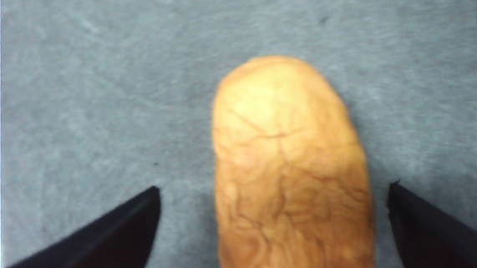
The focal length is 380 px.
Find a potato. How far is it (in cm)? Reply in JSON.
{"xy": [294, 195], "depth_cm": 11.8}
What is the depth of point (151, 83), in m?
0.158
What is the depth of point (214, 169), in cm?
15.5
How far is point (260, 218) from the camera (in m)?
0.117
